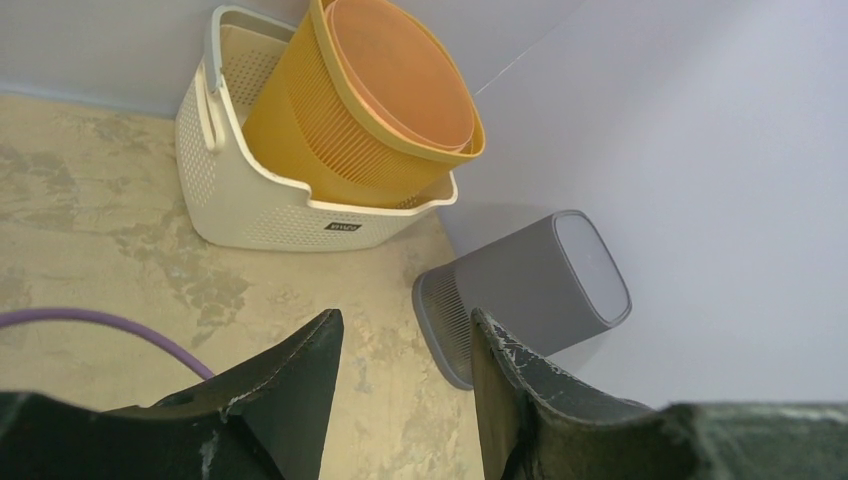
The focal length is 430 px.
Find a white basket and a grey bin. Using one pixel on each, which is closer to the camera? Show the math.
White basket: pixel (254, 210), depth ~ 51.6 cm
Grey bin: pixel (543, 279), depth ~ 65.8 cm
Depths: 51.6 < 65.8
Closer to the camera: white basket
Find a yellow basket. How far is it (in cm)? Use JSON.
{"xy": [319, 140], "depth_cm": 49.1}
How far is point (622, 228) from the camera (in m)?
0.795
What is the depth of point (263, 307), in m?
0.600
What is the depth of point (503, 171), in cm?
93.9
